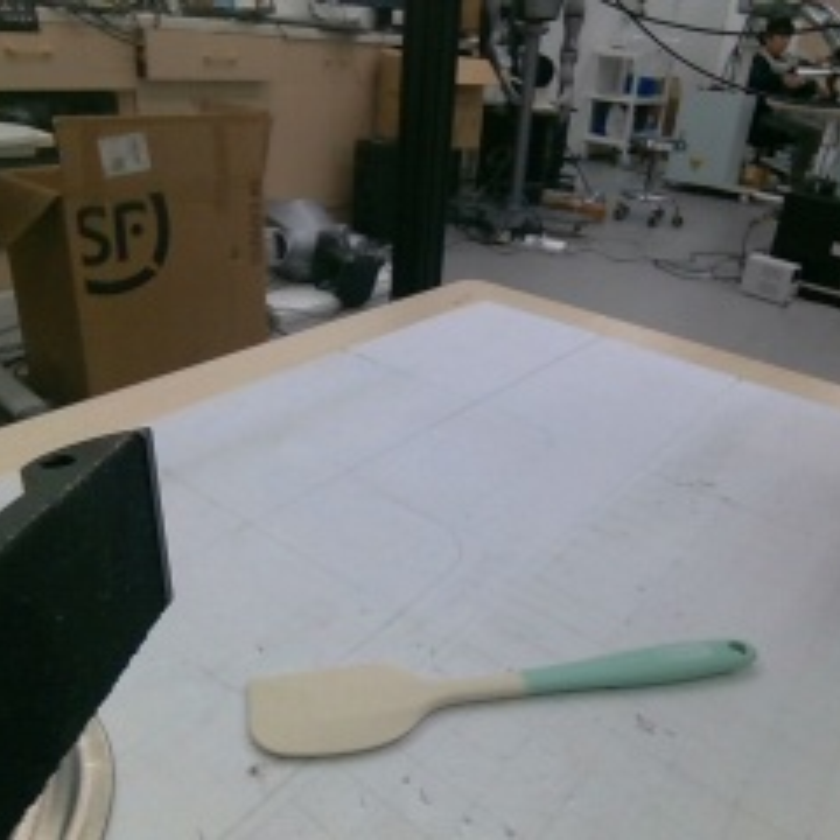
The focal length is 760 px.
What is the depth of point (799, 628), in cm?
35.2
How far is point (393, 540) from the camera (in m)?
0.386
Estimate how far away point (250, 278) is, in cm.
198.8
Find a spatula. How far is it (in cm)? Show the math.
Location: (481, 687)
Edge pixels: (245, 723), (749, 663)
Apparent span = sqrt((749 - 245)^2 + (723 - 663)^2) = 508 px
Physical span ≈ 20.7 cm
Distance from the camera = focal length * physical span / apparent span = 760 * 20.7 / 508 = 31.0 cm
